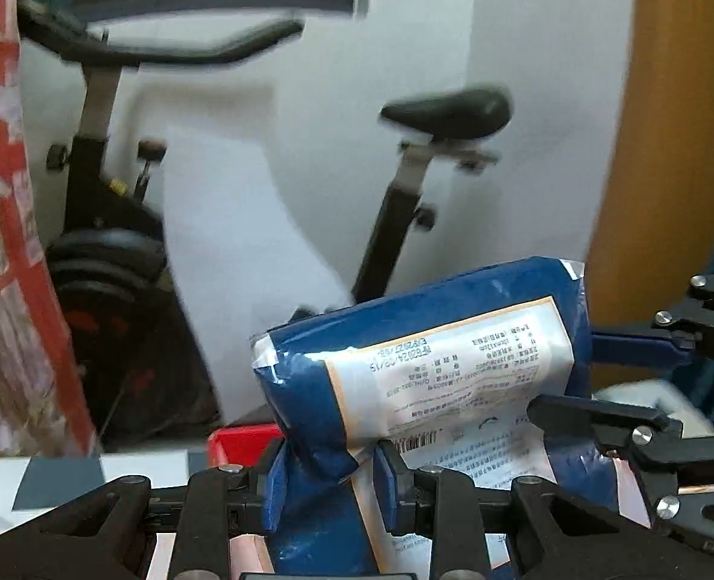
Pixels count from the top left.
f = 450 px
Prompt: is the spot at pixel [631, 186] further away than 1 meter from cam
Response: no

